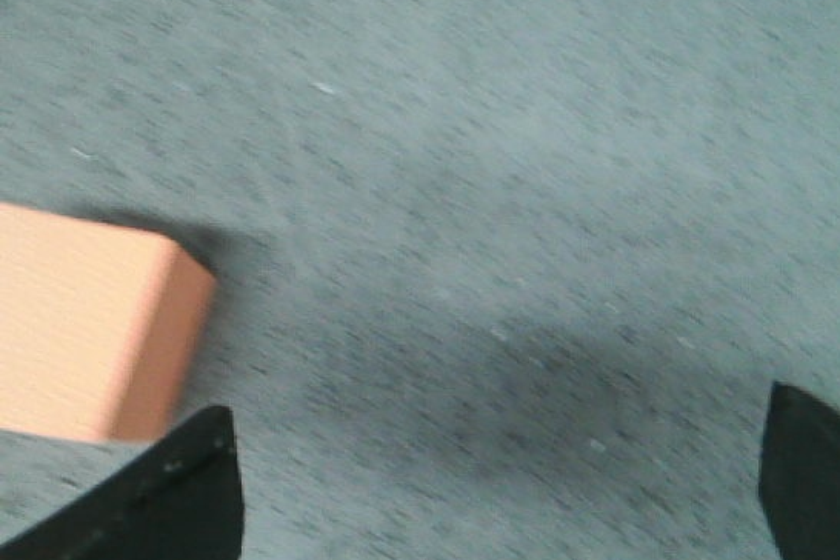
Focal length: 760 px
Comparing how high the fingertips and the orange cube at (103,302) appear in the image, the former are lower.
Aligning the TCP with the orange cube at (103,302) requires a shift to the left.
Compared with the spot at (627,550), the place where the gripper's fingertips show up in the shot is higher.
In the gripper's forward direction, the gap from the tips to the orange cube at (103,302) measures 8.9 cm.
